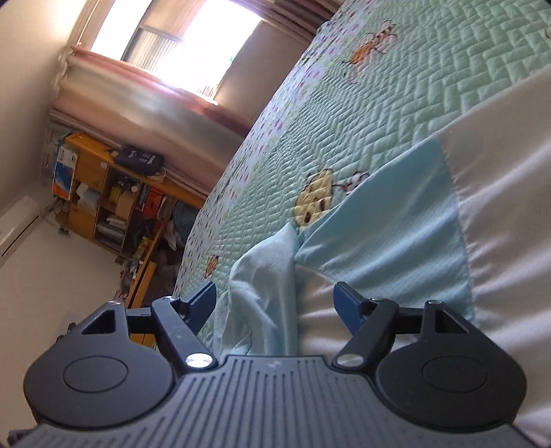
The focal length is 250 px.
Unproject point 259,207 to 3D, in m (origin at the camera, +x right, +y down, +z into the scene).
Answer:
(-0.029, -0.030, 0.456)

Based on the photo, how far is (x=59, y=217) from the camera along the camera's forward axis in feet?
6.612

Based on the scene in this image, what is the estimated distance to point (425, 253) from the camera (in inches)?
4.79

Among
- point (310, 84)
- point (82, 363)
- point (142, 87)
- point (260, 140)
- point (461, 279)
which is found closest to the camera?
point (82, 363)

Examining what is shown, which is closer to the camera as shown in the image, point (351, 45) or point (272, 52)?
point (351, 45)

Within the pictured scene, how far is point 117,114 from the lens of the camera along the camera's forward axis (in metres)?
1.836

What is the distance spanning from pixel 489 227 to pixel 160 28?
10.410 ft

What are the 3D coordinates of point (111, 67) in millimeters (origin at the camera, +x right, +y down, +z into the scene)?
(-1469, -1401, 1632)

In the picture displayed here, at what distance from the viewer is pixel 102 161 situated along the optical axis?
1.777 metres

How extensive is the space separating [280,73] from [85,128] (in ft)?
6.138

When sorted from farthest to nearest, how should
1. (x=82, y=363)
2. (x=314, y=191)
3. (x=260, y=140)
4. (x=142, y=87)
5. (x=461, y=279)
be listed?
(x=142, y=87)
(x=260, y=140)
(x=314, y=191)
(x=461, y=279)
(x=82, y=363)

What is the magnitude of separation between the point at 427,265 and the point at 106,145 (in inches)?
99.55

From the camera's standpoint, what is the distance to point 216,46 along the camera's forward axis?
200.4 centimetres

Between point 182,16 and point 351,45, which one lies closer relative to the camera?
point 351,45

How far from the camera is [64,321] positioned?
1439 mm

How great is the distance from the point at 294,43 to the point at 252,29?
1.252 ft

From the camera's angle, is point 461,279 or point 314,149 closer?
point 461,279

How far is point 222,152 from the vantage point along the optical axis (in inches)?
82.72

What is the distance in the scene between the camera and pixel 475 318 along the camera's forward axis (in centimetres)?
8.0

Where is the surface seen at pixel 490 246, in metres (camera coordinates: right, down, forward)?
(0.098, 0.010, 0.087)

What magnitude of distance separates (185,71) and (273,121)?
6.722 ft

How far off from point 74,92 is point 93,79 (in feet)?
0.868

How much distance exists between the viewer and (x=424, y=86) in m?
0.174
